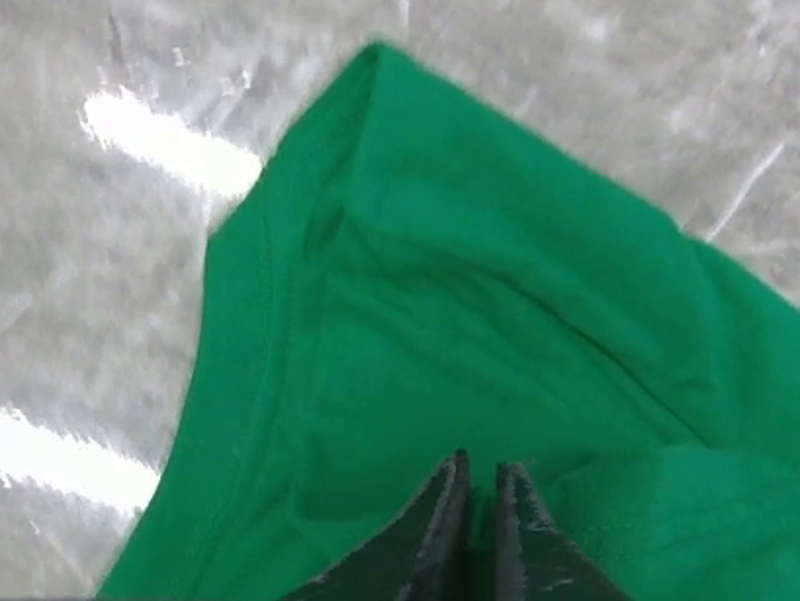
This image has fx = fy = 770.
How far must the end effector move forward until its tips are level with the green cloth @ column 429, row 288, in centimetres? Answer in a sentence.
Moving straight along its axis, the tool tip reaches the level of the green cloth @ column 429, row 288 after 7.8 cm.
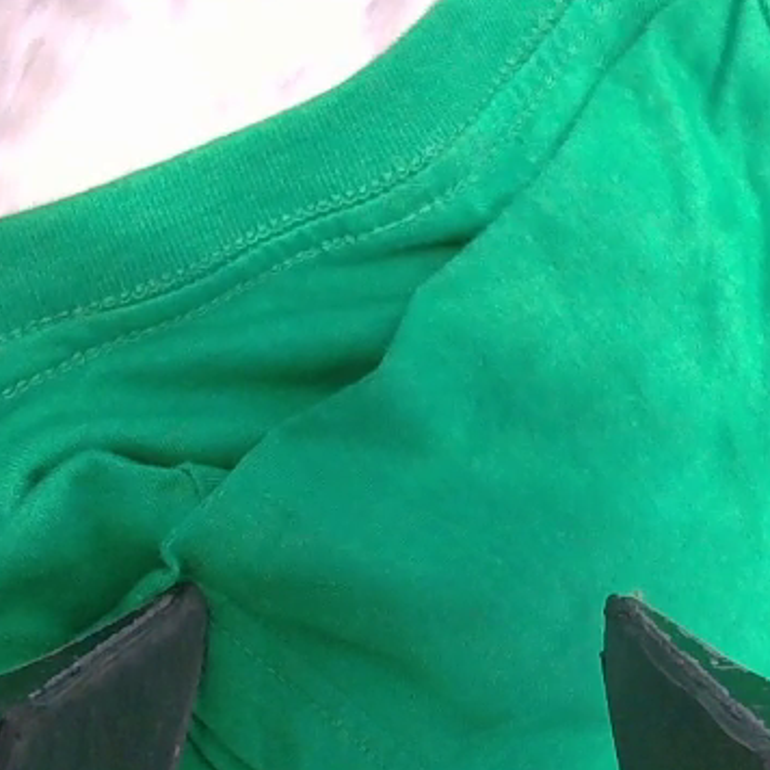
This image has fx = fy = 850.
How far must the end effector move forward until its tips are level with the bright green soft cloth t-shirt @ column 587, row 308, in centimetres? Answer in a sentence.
Moving straight along its axis, the tool tip reaches the level of the bright green soft cloth t-shirt @ column 587, row 308 after 5.7 cm.
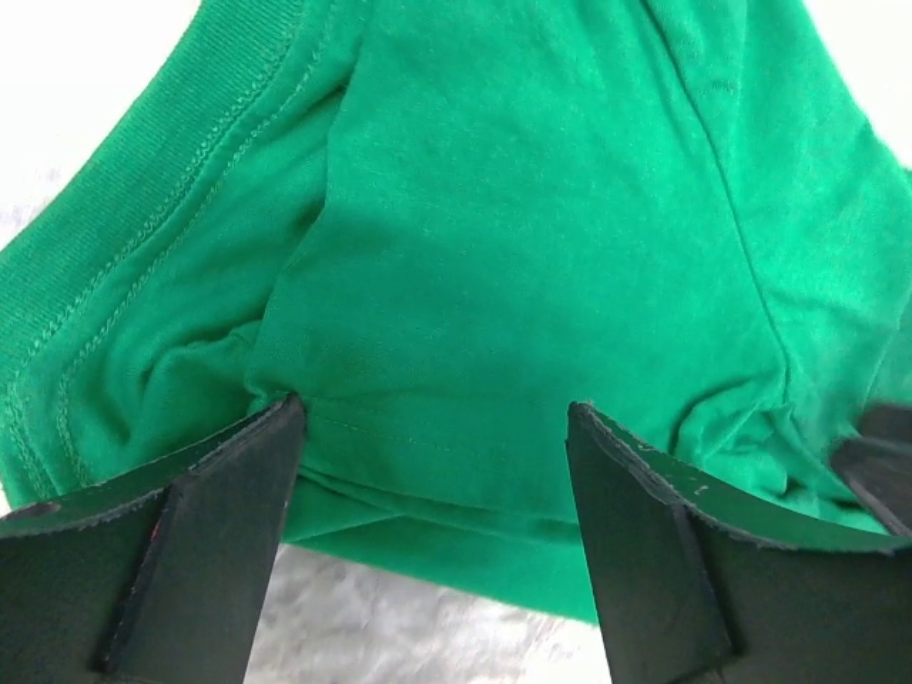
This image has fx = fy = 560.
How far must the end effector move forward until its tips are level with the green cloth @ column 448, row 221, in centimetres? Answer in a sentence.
Moving straight along its axis, the tool tip reaches the level of the green cloth @ column 448, row 221 after 4.1 cm.
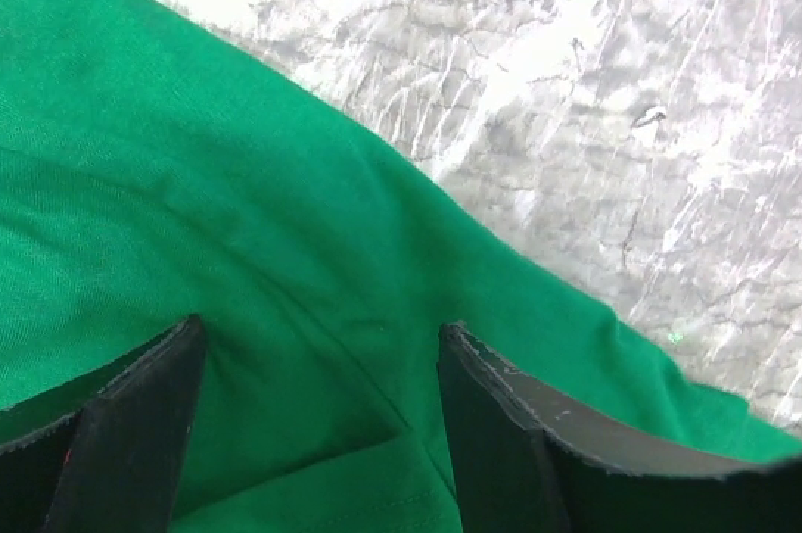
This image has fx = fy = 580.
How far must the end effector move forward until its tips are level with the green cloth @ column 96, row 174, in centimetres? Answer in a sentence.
Moving straight along its axis, the tool tip reaches the level of the green cloth @ column 96, row 174 after 2.6 cm.
